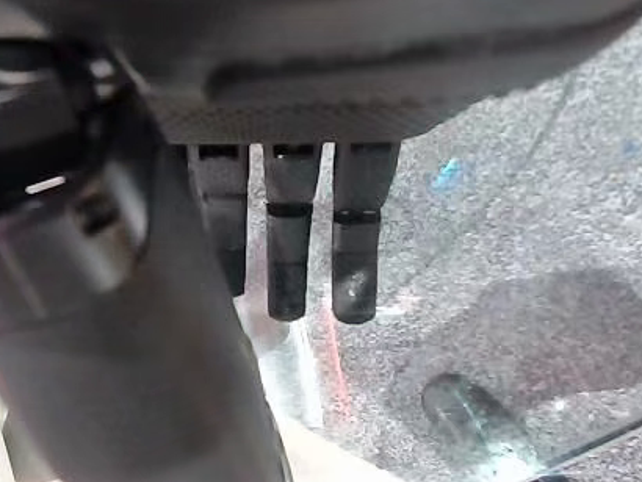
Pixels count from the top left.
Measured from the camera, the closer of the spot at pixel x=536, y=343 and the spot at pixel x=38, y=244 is the spot at pixel x=38, y=244.
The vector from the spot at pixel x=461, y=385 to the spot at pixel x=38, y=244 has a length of 628 millimetres.
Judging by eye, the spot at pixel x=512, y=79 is 61 millimetres from the camera.
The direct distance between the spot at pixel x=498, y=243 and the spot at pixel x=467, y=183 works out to 77 millimetres.
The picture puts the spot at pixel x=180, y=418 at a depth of 74 millimetres.
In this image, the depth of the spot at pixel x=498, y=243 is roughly 582 millimetres.
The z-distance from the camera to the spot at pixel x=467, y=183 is 590 millimetres.
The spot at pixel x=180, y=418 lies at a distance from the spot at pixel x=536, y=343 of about 580 millimetres.
